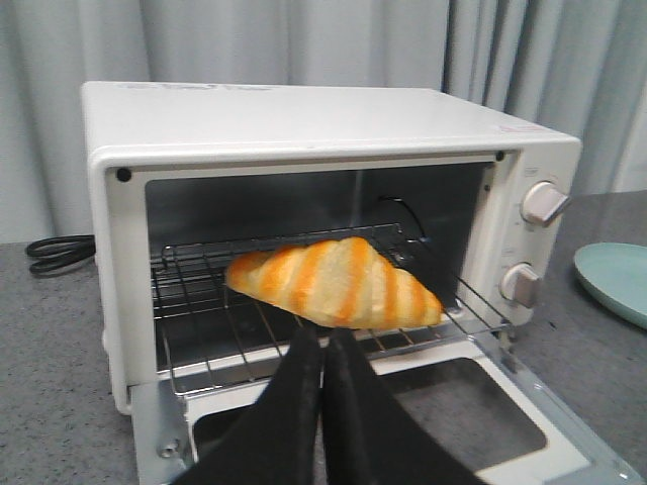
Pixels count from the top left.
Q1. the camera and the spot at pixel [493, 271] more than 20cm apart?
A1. yes

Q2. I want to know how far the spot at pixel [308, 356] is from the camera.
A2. 9.5cm

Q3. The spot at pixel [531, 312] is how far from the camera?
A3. 43.8cm

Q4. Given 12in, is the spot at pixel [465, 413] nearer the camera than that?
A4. no

